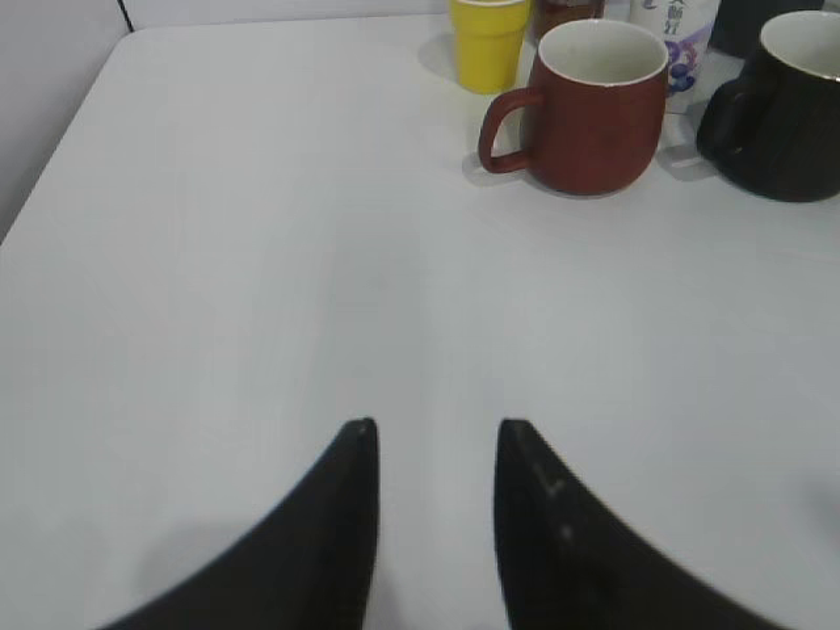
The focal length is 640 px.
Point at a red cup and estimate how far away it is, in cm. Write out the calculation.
Location: (591, 108)
Edges: (523, 87), (662, 127)
Size in the image = √((662 − 523)² + (127 − 87)²) = 145 px
Actual size ≈ 8.9 cm
Depth = focal length × actual size ÷ size in the image = 640 × 8.9 ÷ 145 = 39.3 cm
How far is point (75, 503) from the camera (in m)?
0.298
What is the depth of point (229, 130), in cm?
49.7
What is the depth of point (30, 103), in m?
0.508
